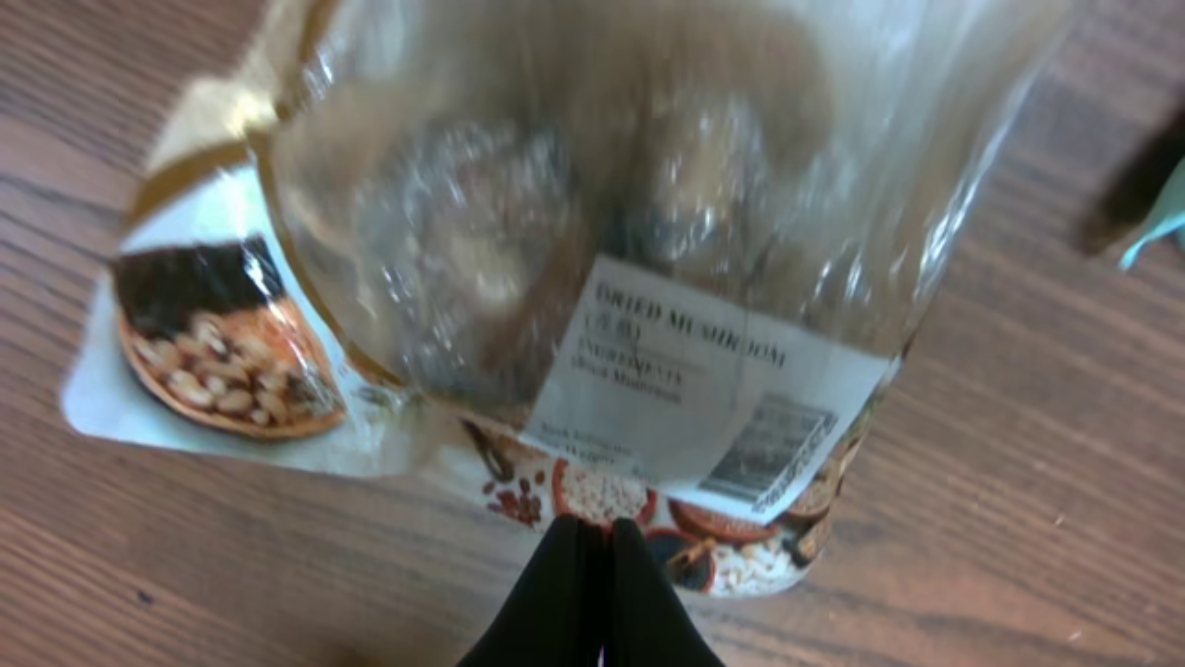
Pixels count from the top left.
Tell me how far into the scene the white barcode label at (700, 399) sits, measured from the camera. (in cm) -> 9.2
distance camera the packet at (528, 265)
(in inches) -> 3.5
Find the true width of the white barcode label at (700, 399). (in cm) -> 4.6
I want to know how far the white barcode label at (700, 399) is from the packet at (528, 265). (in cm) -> 3.3
